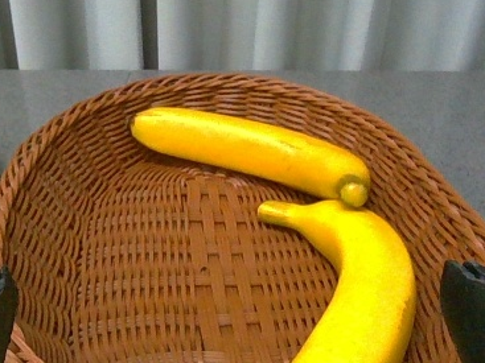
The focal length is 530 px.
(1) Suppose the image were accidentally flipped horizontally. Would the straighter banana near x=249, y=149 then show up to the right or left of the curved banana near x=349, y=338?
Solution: right
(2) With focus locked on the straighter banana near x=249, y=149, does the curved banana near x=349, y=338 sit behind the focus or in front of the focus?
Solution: in front of the focus
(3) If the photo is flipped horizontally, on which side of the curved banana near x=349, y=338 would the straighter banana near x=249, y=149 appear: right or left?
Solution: right
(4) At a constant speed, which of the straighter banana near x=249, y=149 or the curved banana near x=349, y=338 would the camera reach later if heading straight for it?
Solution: the straighter banana
